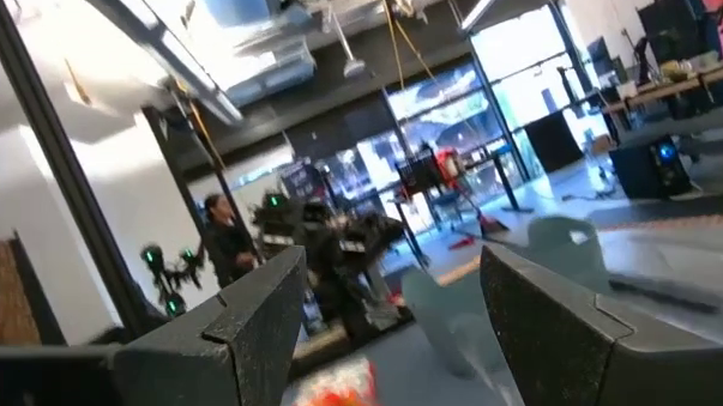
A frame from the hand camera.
Q1. What's the 3D distance the spot at pixel (372, 176) to the spot at pixel (101, 254)? Measure in meters. Leave out the unit.
A1. 4.31

Q2. What's the 3D distance the spot at pixel (267, 85) to the spot at pixel (290, 282)? Measure in meters. Leave out the unit.
A2. 4.97

Q3. What's the 3D distance the spot at pixel (463, 20) to the spot at pixel (202, 177)? Measure in meters. Leave out the unit.
A3. 3.69

Q4. Please report the distance between the lens and the spot at pixel (101, 254). Measure in meters. Leave out the unit.
A4. 0.66

Q5. I need to know: is the spot at pixel (372, 176) over 3 metres from the camera? Return a boolean.
A5. true

Q6. Let me know the depth of the spot at pixel (202, 177). Measure in meters. Leave out the unit.
A6. 4.05

